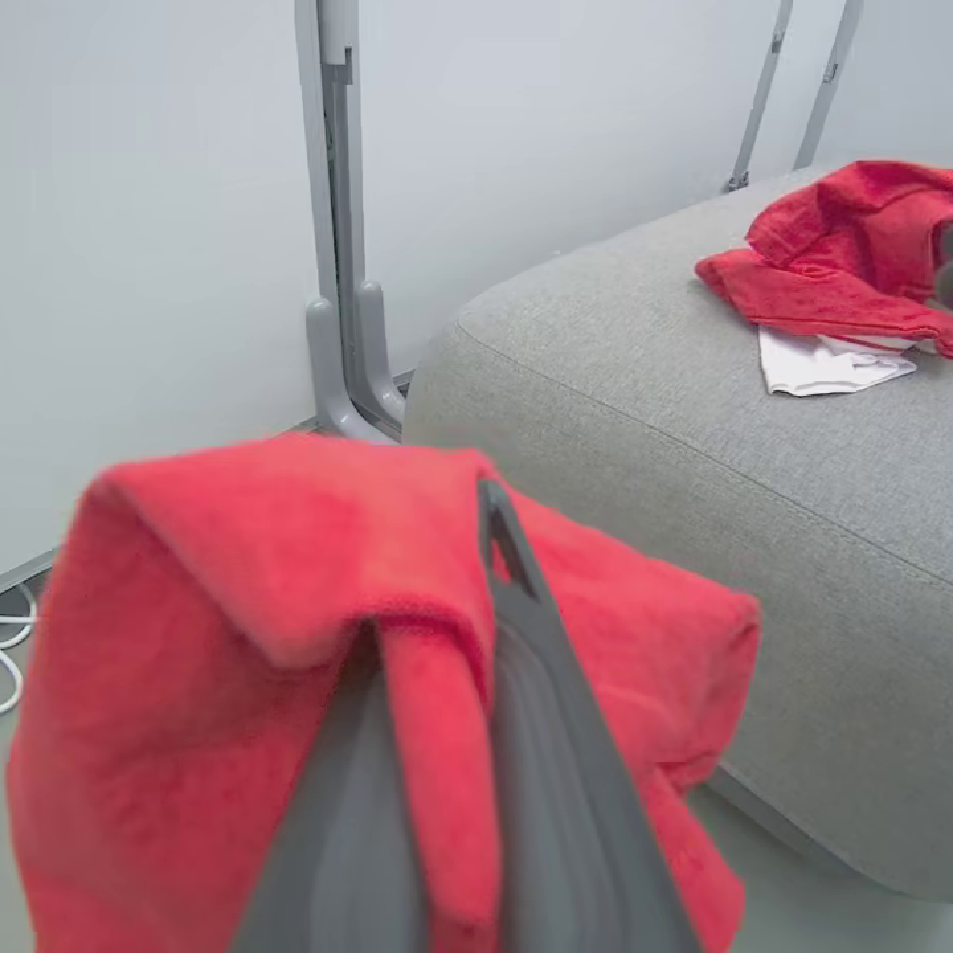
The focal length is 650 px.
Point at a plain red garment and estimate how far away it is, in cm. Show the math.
Position in the image: (830, 275)
Edges: (848, 339), (876, 162)
Apparent span = √((876 - 848)² + (339 - 162)²) = 179 px
Real span ≈ 12.5 cm
Distance = focal length · real span / apparent span = 650 · 12.5 / 179 = 45.4 cm
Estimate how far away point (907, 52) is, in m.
1.117
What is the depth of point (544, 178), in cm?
99.8
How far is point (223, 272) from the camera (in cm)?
68.2
